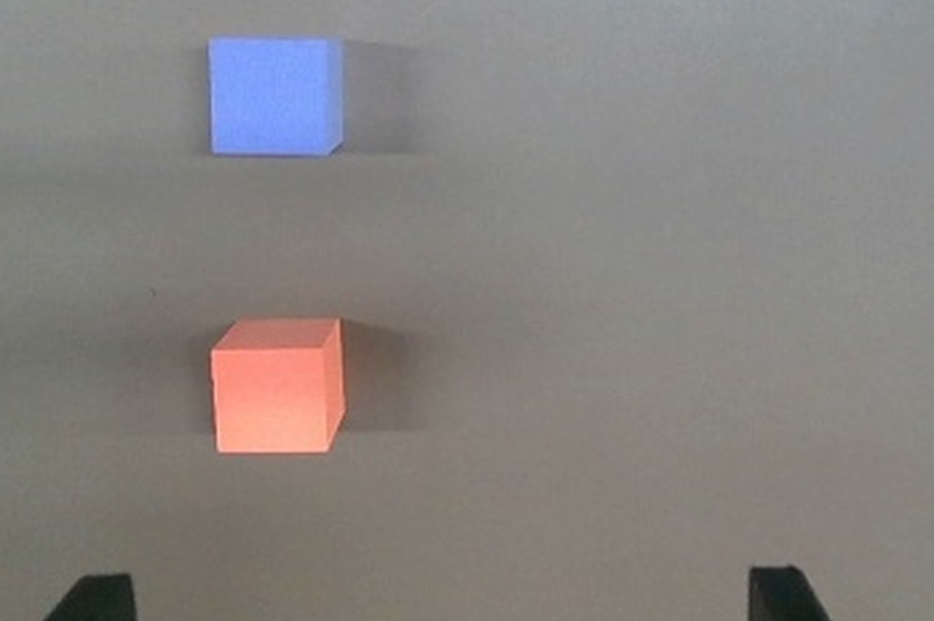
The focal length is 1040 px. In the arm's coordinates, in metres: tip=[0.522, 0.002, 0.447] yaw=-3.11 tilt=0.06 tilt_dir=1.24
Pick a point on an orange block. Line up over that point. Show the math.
Orange block: pixel (276, 368)
Going straight down, the gripper lands at: (503, 179)
Error right in the picture ≈ -0.124 m
Error up in the picture ≈ -0.094 m
Picture right, in the arm's axes = (cos(yaw), sin(yaw)) = (cos(-3.11), sin(-3.11)) = (-1.000, -0.032)
Picture up, in the arm's axes = (-sin(yaw), cos(yaw)) = (0.032, -1.000)
Move = error right × picture right + error up × picture up = -0.124 × (-1.000, -0.032) + (-0.094) × (0.032, -1.000) = (0.121, 0.098) m
New position = tip + move = (0.522, 0.002) + (0.121, 0.098) = (0.643, 0.100) m
Distance to move = √(0.121² + 0.098²) = 0.156 m
Already lined up (within 0.02 m)? 0.156 ≥ 0.02, so no
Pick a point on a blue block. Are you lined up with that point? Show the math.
Blue block: pixel (276, 86)
Going straight down, the gripper lands at: (503, 179)
Error right in the picture ≈ -0.115 m
Error up in the picture ≈ 0.059 m
Picture right, in the arm's axes = (cos(yaw), sin(yaw)) = (cos(-3.11), sin(-3.11)) = (-1.000, -0.032)
Picture up, in the arm's axes = (-sin(yaw), cos(yaw)) = (0.032, -1.000)
Move = error right × picture right + error up × picture up = -0.115 × (-1.000, -0.032) + 0.059 × (0.032, -1.000) = (0.117, -0.055) m
New position = tip + move = (0.522, 0.002) + (0.117, -0.055) = (0.639, -0.053) m
Distance to move = √(0.117² + (-0.055)²) = 0.129 m
Lined up (within 0.02 m)? 0.129 ≥ 0.02, so no
